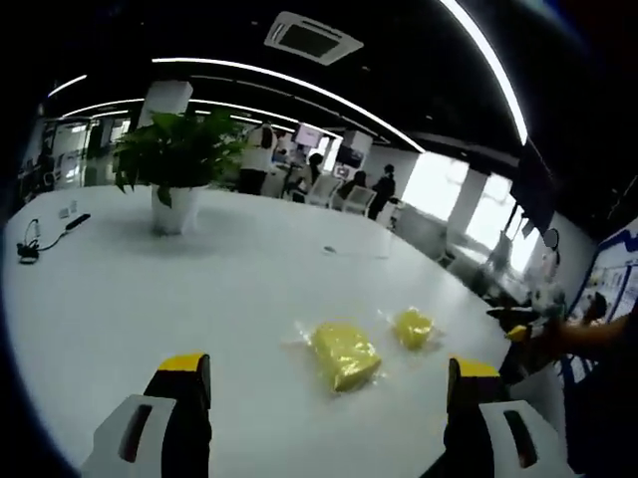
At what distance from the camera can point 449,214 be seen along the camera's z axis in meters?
4.541

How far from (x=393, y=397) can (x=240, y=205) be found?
2.703ft

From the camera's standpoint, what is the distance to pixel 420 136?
4132 mm

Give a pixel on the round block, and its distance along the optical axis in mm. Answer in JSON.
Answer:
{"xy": [411, 326], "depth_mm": 371}

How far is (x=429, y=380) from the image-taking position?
0.296 metres

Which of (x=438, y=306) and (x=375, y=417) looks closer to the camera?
(x=375, y=417)

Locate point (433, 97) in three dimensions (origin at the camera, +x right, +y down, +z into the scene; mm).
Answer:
(1661, -2631, 2332)

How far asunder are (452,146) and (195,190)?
218.95 inches

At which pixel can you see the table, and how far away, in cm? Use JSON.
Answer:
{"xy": [199, 288], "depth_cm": 31.6}

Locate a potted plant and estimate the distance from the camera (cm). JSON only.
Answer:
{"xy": [173, 164], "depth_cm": 32.8}

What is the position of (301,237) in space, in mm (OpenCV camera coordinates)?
(-94, -75, 694)

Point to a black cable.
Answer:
(29, 253)

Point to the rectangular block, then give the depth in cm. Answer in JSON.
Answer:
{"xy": [344, 355], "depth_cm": 25.5}

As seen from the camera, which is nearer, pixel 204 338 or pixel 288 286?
pixel 204 338

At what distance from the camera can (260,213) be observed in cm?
77.4

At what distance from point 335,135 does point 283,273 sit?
6.489 meters

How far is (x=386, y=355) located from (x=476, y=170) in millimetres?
5501

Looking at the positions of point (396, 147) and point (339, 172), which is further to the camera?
point (396, 147)

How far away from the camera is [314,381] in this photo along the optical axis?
0.245 meters

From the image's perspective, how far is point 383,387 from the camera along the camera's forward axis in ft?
0.870

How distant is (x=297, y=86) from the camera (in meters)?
3.430

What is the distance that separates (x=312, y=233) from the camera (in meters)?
0.761
